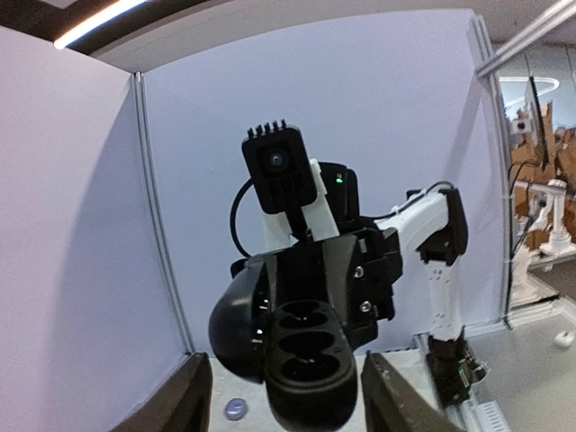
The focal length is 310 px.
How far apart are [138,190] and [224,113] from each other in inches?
13.63

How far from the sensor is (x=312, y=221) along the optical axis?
0.643ft

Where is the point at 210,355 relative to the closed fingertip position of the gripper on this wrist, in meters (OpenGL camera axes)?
(-0.258, -0.435, -0.858)

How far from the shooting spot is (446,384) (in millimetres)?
546

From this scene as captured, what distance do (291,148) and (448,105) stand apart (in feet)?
2.361

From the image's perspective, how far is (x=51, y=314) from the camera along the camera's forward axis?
48.3cm

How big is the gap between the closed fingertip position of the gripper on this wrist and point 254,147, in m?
0.122

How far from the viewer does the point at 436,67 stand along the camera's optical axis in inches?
27.16

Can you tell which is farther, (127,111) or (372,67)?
(127,111)

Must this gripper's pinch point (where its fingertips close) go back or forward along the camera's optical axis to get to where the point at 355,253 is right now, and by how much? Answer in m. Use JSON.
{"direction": "forward", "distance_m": 0.072}

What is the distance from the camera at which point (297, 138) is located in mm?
174

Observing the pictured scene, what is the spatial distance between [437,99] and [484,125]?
151 millimetres

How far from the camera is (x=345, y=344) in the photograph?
7.5 centimetres

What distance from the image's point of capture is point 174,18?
1.677 m

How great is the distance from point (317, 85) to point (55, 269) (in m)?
0.773

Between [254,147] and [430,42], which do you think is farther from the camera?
[430,42]

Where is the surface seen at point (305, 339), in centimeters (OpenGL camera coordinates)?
(0.6, -3.6, -8.2)

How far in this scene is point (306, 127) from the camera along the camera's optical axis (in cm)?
78.7

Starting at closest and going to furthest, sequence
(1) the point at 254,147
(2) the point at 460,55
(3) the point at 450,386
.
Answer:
(1) the point at 254,147 < (3) the point at 450,386 < (2) the point at 460,55

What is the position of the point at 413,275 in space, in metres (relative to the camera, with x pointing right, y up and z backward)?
(0.353, -0.175, -0.785)

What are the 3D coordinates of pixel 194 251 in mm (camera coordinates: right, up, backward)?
(-278, -121, -908)

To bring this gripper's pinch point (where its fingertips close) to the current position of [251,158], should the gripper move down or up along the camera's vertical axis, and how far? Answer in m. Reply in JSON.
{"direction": "up", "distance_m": 0.084}

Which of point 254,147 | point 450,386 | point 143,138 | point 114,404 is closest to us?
point 254,147

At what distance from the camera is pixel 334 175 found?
271mm

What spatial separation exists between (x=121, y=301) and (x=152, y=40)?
1.800m

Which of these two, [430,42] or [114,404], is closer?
[114,404]

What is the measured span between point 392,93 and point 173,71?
0.646 m
